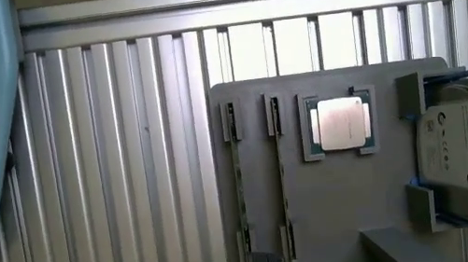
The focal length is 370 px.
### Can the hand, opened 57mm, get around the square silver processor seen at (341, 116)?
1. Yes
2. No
1

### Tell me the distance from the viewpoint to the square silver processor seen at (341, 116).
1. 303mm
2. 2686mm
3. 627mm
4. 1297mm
1

